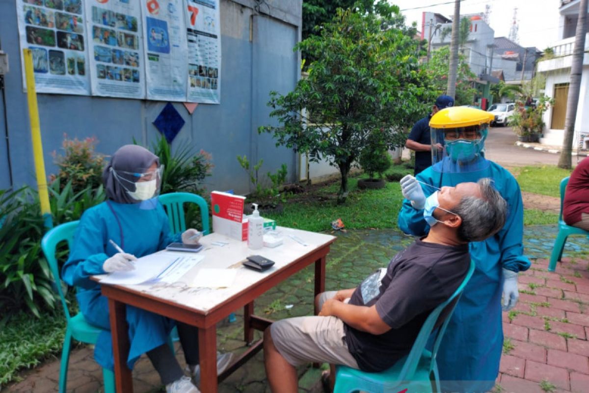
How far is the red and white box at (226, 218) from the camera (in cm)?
264.3
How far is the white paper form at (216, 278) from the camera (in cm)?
201.8
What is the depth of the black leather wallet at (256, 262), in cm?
217.2
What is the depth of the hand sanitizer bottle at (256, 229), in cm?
244.7
